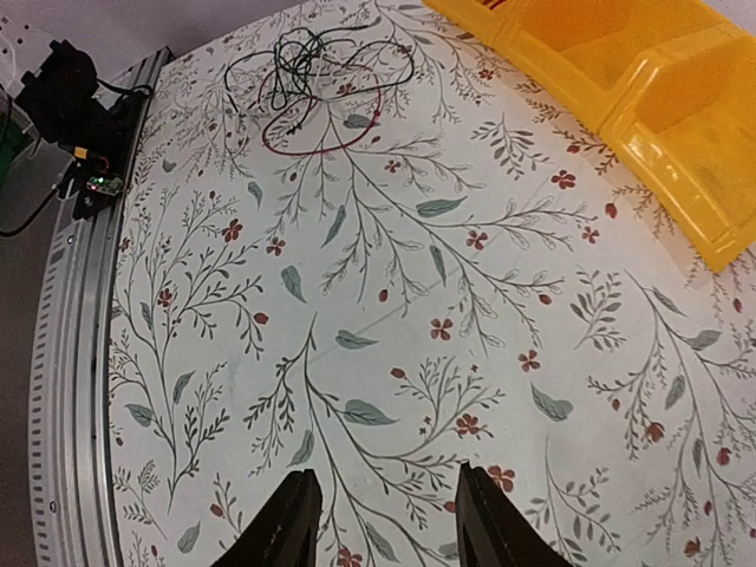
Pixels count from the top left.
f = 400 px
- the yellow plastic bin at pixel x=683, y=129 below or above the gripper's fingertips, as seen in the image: Above.
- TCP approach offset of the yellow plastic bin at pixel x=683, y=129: 21cm.
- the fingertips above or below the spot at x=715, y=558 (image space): Above.
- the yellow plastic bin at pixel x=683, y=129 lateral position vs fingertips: Right by 24cm.
